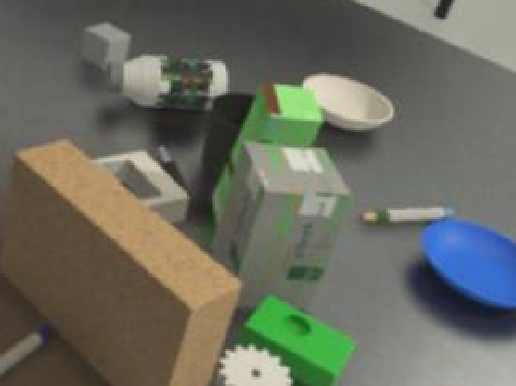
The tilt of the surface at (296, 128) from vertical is 13 deg.
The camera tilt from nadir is 58 deg.
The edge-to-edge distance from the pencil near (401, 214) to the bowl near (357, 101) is 127 mm.
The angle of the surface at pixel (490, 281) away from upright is 90 deg.
